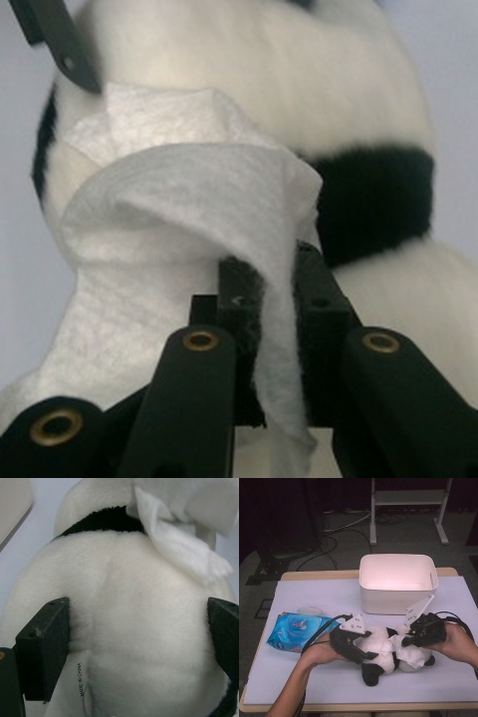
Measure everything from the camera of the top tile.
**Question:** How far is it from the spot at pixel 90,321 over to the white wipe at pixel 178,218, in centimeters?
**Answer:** about 5.8 cm

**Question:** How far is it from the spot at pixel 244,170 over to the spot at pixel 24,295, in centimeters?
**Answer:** about 17.5 cm

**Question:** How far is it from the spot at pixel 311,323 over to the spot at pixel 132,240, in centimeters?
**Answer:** about 5.1 cm

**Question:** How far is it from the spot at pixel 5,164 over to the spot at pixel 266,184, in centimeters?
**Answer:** about 20.4 cm

